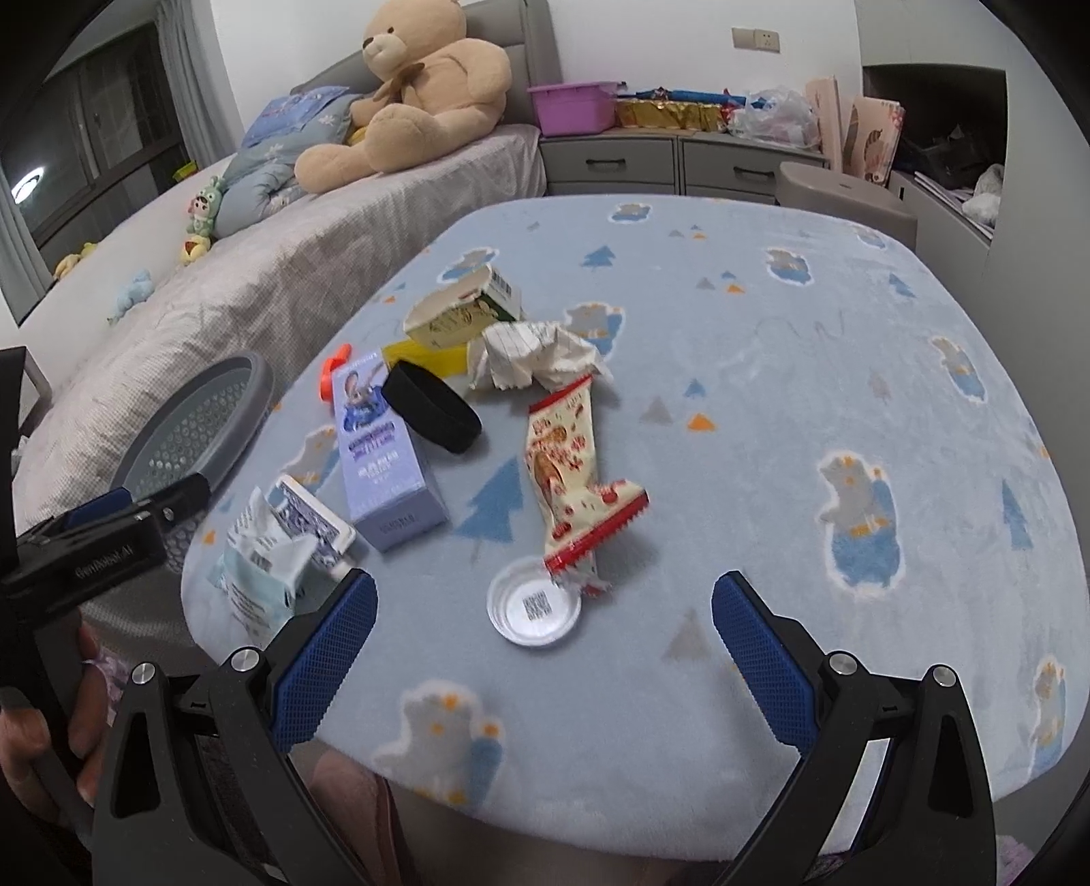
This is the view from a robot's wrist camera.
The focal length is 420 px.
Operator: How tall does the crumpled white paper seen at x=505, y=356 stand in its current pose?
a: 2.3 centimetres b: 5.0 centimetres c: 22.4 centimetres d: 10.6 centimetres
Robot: b
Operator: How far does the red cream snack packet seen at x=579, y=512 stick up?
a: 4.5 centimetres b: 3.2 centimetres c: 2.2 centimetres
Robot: a
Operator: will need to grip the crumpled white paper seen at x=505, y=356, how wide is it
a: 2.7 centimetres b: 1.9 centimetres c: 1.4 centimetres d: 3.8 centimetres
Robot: d
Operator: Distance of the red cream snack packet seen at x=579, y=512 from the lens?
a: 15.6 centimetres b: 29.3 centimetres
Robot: a
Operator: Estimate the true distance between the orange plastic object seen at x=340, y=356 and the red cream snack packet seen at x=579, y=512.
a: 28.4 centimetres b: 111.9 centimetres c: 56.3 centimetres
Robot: a
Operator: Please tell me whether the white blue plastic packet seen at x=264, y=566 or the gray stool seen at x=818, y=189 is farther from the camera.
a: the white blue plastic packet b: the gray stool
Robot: b
